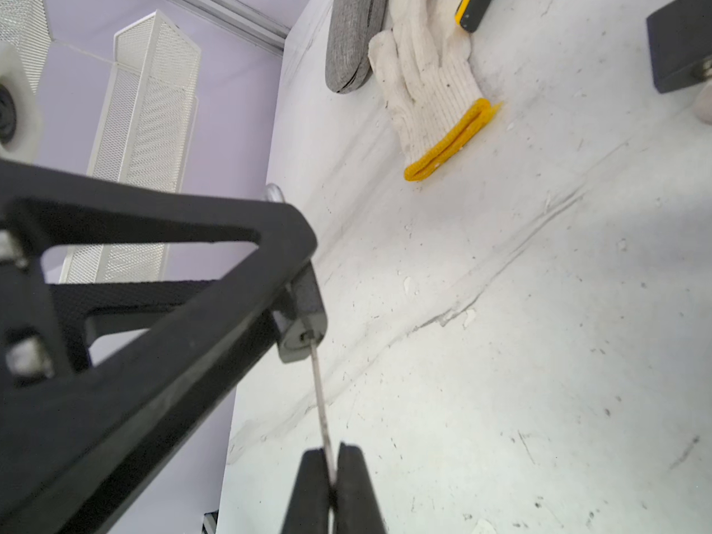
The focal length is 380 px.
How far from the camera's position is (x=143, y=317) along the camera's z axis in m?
0.113

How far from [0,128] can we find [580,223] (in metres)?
0.217

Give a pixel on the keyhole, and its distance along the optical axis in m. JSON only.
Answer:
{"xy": [305, 336], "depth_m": 0.104}

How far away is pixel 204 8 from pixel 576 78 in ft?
2.009

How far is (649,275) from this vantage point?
145 millimetres

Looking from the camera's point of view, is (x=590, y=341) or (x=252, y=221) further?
(x=590, y=341)

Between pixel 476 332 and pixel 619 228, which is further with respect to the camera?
pixel 476 332

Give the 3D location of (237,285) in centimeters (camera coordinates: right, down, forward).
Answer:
(-2.7, 0.4, 8.2)

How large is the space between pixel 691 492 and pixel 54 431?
0.169 m

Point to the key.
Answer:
[319,392]

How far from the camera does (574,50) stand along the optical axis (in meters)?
0.183

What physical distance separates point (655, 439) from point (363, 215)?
0.223 meters

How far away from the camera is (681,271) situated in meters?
0.137

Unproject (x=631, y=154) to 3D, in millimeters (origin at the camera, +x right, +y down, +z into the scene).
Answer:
(108, -42, 156)

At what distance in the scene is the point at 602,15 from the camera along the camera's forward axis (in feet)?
0.570

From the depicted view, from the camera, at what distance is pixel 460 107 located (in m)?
0.228

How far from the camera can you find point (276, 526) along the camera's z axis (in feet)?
1.153

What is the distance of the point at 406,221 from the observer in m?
0.267

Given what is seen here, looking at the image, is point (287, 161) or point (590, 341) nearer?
point (590, 341)
